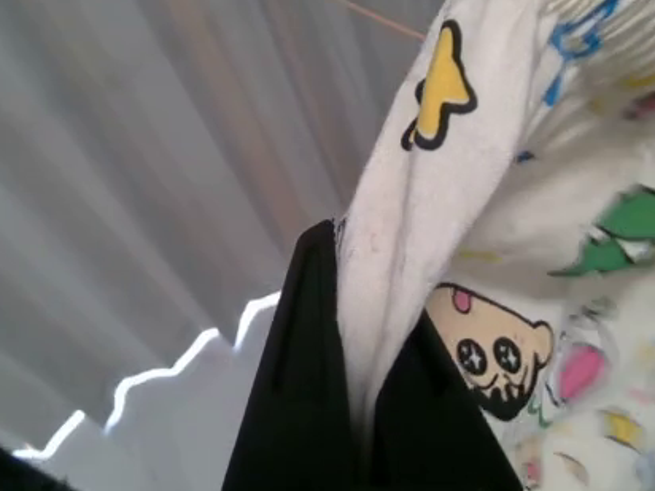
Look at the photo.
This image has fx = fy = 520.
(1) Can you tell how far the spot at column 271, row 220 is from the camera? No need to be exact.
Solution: Roughly 122 cm
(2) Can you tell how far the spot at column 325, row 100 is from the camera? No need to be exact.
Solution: Roughly 112 cm
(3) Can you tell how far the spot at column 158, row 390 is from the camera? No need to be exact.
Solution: Roughly 134 cm
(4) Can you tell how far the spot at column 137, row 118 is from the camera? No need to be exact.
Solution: Roughly 94 cm
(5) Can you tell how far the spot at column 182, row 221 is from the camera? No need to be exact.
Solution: Roughly 111 cm
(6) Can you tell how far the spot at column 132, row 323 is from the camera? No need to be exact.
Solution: Roughly 119 cm
